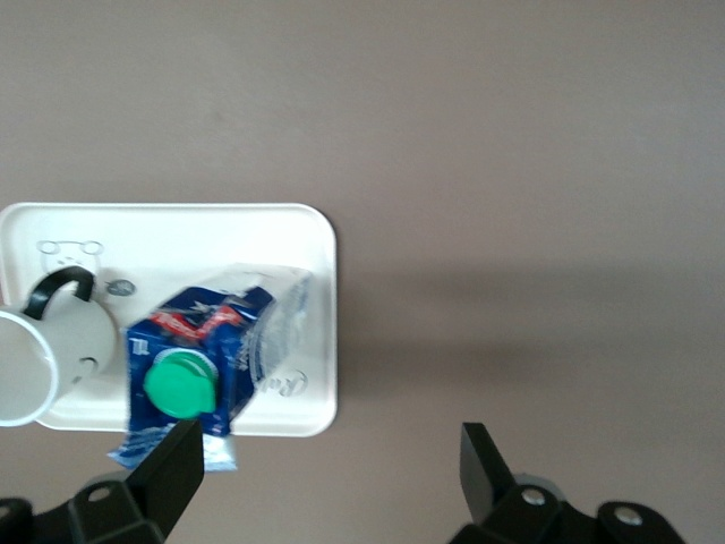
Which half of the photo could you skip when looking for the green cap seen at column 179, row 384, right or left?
Right.
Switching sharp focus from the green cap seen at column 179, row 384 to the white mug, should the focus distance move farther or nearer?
Farther.
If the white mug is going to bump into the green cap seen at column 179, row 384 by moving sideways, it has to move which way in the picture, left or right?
Right.
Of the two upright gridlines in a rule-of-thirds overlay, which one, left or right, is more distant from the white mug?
Right.
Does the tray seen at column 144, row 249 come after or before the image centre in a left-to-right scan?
Before.
